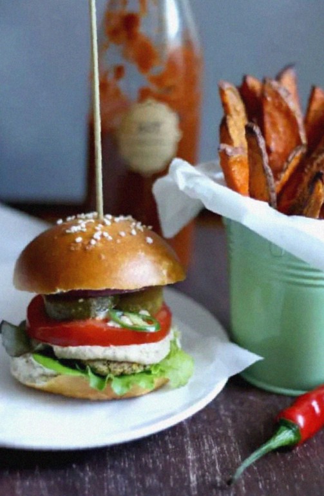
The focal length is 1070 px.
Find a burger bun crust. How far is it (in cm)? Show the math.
Location: (96, 258)
Edge pixels: (16, 262), (174, 254)
Span in the image = √((174 − 16)² + (262 − 254)²) = 158 px
Physical span ≈ 9.0 cm
Depth = focal length × physical span / span in the image = 1070 × 9.0 / 158 = 60.9 cm
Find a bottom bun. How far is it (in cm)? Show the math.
Location: (68, 382)
Edge pixels: (10, 370), (160, 387)
Span in the image = √((160 − 10)² + (387 − 370)²) = 151 px
Physical span ≈ 8.3 cm
Depth = focal length × physical span / span in the image = 1070 × 8.3 / 151 = 58.8 cm
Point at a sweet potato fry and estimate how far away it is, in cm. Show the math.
Location: (280, 124)
Edge pixels: (275, 80), (279, 176)
Span in the image = √((279 − 275)² + (176 − 80)²) = 96 px
Physical span ≈ 5.7 cm
Depth = focal length × physical span / span in the image = 1070 × 5.7 / 96 = 63.5 cm
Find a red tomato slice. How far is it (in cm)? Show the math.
Location: (88, 329)
Edge pixels: (26, 325), (167, 333)
Span in the image = √((167 − 26)² + (333 − 325)²) = 141 px
Physical span ≈ 7.8 cm
Depth = focal length × physical span / span in the image = 1070 × 7.8 / 141 = 59.2 cm
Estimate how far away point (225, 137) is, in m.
0.621
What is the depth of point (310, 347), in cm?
62.2
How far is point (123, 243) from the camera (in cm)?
61.2
